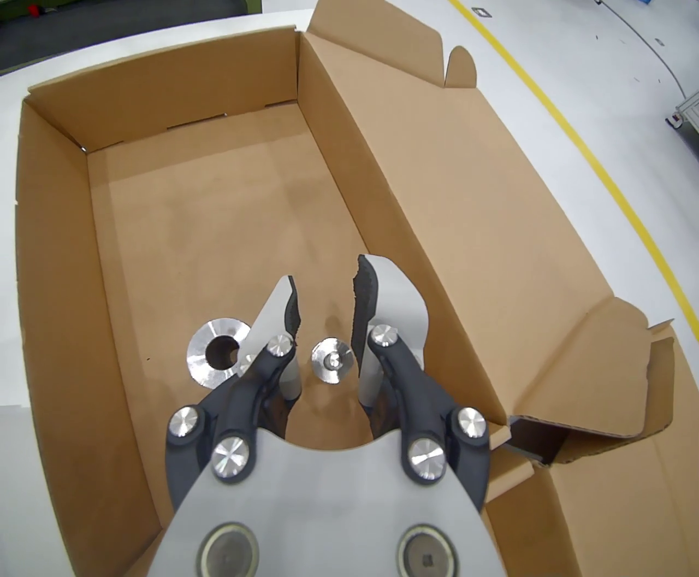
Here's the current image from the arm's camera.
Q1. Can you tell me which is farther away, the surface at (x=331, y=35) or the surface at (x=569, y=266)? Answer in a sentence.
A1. Ranking the surface at (x=331, y=35) and the surface at (x=569, y=266) by depth, the farther comes out as the surface at (x=569, y=266).

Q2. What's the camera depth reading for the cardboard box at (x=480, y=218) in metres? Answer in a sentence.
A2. The distance between the lens and the cardboard box at (x=480, y=218) is 0.20 m.

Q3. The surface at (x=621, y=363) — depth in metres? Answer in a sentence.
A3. The estimated depth of the surface at (x=621, y=363) from the camera is 0.16 m.

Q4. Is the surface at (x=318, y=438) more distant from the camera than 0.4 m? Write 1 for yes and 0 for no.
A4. 0

